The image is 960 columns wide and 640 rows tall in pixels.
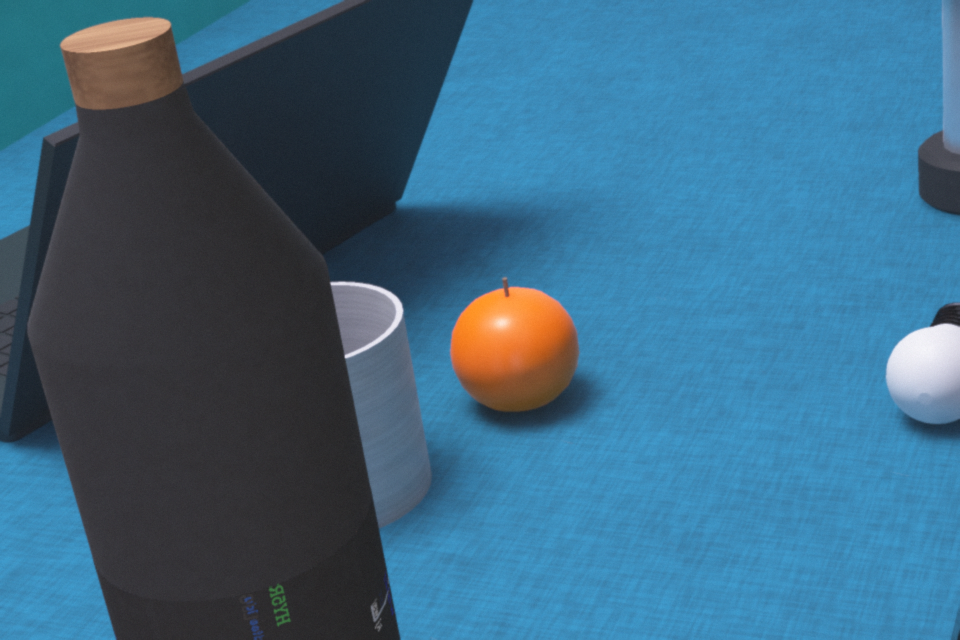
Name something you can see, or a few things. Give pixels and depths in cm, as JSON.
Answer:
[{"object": "bottle", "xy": [198, 375], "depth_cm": 44.2}]

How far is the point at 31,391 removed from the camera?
889mm

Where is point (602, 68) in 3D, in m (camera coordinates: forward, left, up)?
(1.358, -0.102, 0.209)

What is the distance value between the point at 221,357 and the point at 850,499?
394 millimetres

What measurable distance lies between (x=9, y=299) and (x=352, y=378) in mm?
403

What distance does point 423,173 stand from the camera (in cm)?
119.6

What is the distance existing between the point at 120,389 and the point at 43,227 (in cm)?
37.3

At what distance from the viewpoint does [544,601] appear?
710 millimetres

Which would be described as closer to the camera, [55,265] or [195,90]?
[55,265]

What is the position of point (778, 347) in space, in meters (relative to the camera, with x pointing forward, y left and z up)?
(0.886, -0.161, -0.015)

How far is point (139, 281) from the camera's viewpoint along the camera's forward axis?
439mm

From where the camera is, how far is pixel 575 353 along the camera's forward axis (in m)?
0.846

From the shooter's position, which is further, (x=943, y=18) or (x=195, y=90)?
(x=943, y=18)

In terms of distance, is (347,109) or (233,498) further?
(347,109)

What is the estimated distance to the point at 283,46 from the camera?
86.8 cm

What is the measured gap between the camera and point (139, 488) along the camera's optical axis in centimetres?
45.8

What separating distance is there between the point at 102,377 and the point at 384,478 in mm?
339

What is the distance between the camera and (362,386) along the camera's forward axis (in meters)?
0.749
